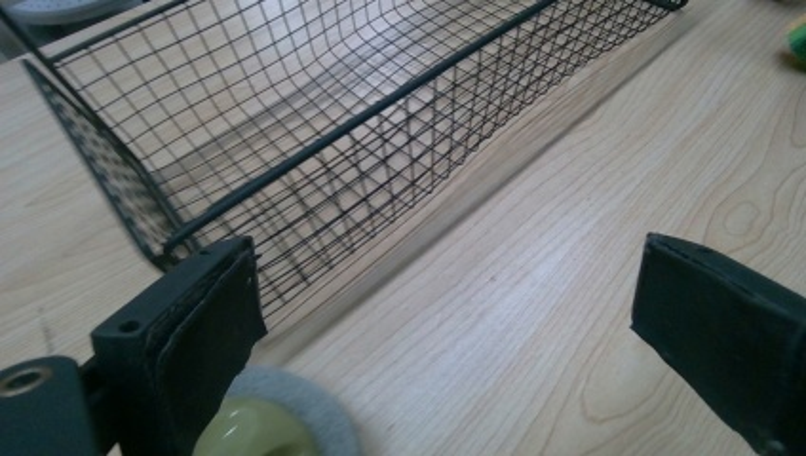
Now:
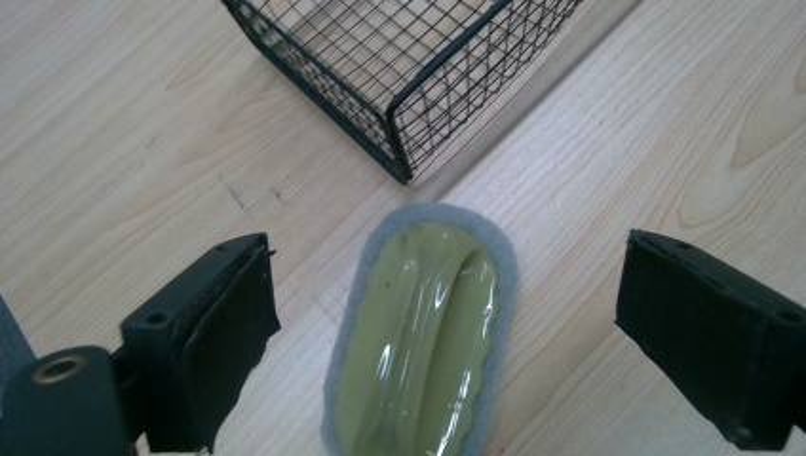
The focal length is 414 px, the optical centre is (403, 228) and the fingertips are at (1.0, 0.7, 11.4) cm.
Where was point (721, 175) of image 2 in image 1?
[631, 352]
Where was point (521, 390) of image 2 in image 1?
out of view
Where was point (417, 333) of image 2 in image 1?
out of view
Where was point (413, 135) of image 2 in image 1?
[274, 279]
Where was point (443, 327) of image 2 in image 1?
out of view
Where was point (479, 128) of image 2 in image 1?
[354, 275]
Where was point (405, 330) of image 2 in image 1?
out of view
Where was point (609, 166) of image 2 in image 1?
[497, 333]
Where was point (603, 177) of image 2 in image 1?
[490, 347]
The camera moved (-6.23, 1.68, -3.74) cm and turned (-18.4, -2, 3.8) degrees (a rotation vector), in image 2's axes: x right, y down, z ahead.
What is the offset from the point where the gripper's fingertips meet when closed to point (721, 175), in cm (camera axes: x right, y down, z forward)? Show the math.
Match in image 1: (631, 352)
Lens distortion: small
With the camera's turn undone = (631, 352) rotated by (18.4, 2, -3.8) degrees = (645, 201)
Shift in x = 645 - 721 = -76 px
Pixels from centre = 645 - 403 = 242 px
Depth = (focal length * move right - pixels from centre * move ahead) / shift = (414 * (-6.23) - 242 * (-3.74)) / (-76) = (-2579.22 - (-905.08)) / (-76) = -1674.14 / (-76) = 22.0 cm
Right of the camera ≈ 17.1 cm
Down from the camera ≈ -2.8 cm
From the fingertips = (right, down, depth) - fingertips = (17.1, -2.8, 22.0) - (1.0, 0.7, 11.4) = (16.1, -3.5, 10.6) cm
Between the fingers? no
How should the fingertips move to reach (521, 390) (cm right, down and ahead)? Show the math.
Match in image 1: out of view, so can't triangulate
Depth ≈ 20.1 cm
Right of the camera = (x - centre x) * depth / focal length = (521 - 403) * 20.1 / 414 = 5.7 cm
Down from the camera = (y - centre y) * depth / focal length = (390 - 228) * 20.1 / 414 = 7.9 cm
From the fingertips = (right, down, depth) - fingertips = (5.7, 7.9, 20.1) - (1.0, 0.7, 11.4) = (4.7, 7.2, 8.7) cm
Between the fingers? no
